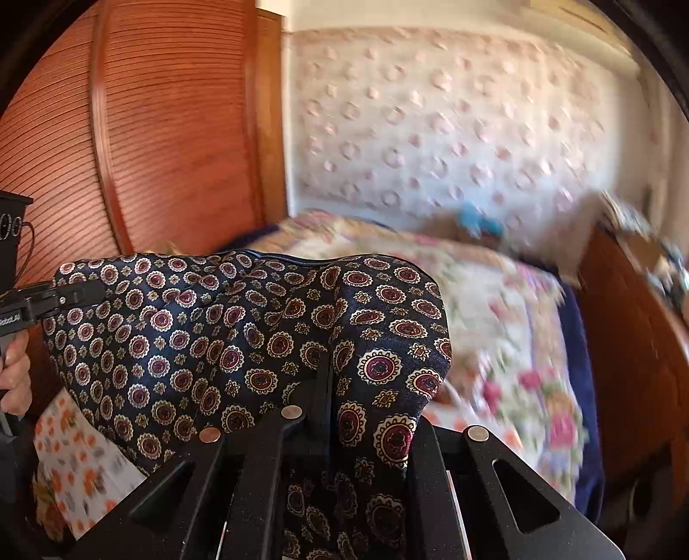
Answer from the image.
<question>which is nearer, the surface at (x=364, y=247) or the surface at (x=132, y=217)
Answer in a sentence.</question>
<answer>The surface at (x=132, y=217) is nearer.</answer>
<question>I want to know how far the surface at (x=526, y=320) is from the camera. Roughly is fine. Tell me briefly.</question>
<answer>Looks like 3 feet.</answer>
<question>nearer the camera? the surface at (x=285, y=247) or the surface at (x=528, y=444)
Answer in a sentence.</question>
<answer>That would be the surface at (x=528, y=444).</answer>
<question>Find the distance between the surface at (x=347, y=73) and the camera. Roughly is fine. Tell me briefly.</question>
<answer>Roughly 5 feet.</answer>
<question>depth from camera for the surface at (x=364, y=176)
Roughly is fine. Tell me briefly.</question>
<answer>Estimated at 6 feet.</answer>
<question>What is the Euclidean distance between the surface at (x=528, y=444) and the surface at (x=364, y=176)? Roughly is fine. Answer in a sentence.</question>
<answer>The distance is about 6 feet.</answer>
